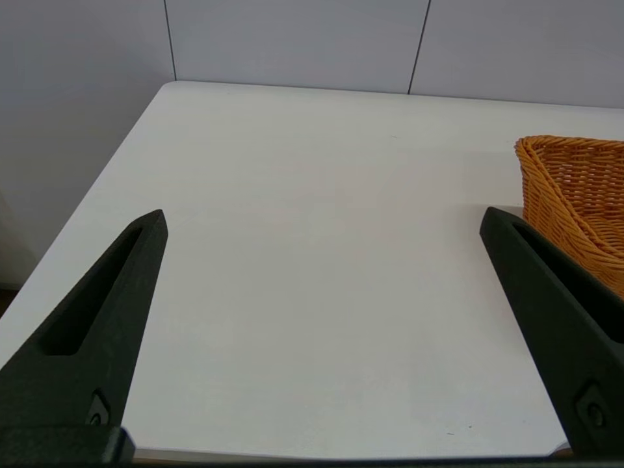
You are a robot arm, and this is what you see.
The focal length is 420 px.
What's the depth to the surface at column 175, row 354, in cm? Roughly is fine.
About 32 centimetres
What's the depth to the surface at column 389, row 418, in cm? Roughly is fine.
About 30 centimetres
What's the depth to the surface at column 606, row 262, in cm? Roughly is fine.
About 31 centimetres
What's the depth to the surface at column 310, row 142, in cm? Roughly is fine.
About 58 centimetres
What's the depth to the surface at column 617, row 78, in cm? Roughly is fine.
About 70 centimetres
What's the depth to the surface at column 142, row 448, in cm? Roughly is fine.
About 27 centimetres
